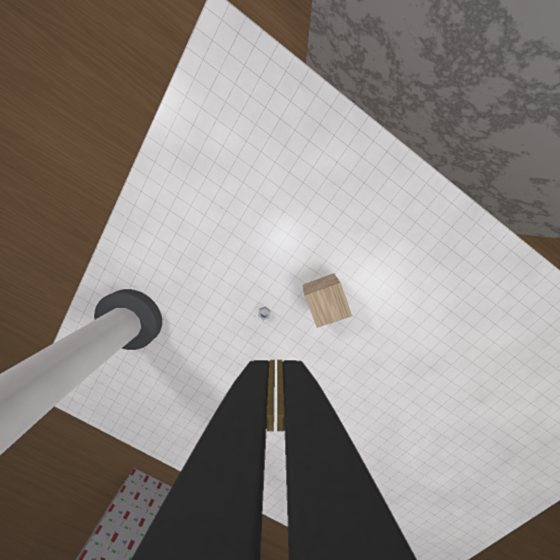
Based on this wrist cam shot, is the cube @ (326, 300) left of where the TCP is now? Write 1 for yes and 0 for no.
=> 0
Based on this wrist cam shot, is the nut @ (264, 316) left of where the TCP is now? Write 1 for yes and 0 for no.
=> 1
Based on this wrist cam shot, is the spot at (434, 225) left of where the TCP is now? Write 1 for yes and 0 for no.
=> 0
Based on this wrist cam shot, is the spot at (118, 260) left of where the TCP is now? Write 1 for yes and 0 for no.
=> 1
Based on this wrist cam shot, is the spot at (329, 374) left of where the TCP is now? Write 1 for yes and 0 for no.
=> 0
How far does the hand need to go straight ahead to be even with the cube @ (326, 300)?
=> 19.3 centimeters.
